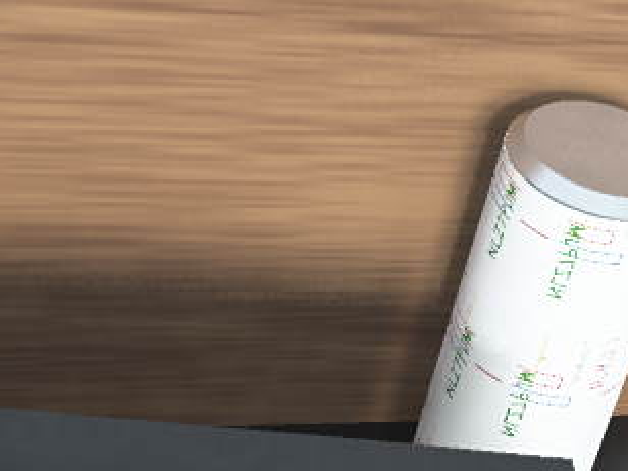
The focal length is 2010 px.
Prompt: Of the can near (557,284) and the spot at pixel (196,421), is the latter farther from the camera? Yes or no?
Response: yes

Prompt: How far is the can near (557,284) away from the spot at pixel (247,182)? A rough figure will do. Write numbers in words.
Response: nine centimetres

Prompt: distance camera the spot at pixel (49,368)
A rough figure will do. Write numbers in words.
Response: fifty-nine centimetres

Prompt: Give me the range from the camera to the spot at pixel (247,182). A rough figure will do. Write numbers in words.
Response: fifty-six centimetres

Prompt: what is distance of the spot at pixel (484,292) to the camera
A rough figure will do. Write numbers in words.
Response: fifty-five centimetres

Prompt: distance camera the spot at pixel (492,127)
A rough figure will do. Write numbers in words.
Response: fifty-seven centimetres

Prompt: Quick one: depth of the spot at pixel (445,294)? A rough figure will do. Write numbers in words.
Response: sixty-one centimetres

